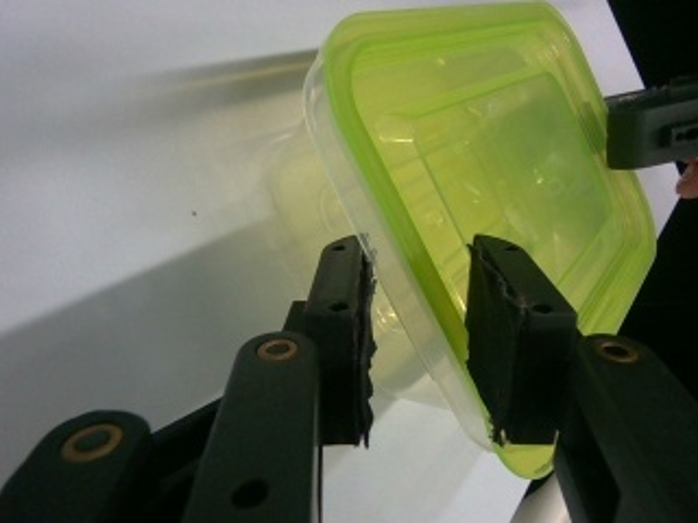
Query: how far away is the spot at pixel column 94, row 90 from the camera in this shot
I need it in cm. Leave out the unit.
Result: 11.4
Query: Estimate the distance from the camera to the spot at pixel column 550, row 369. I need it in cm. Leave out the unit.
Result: 7.3
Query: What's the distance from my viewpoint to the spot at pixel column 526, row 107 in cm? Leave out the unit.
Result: 17.0
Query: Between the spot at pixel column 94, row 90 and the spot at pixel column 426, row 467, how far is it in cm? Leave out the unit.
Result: 13.9
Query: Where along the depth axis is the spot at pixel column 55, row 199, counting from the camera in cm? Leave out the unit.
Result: 10.3
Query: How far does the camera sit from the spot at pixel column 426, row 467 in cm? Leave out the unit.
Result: 14.8
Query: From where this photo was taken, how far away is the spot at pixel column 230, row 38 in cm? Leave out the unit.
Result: 14.2
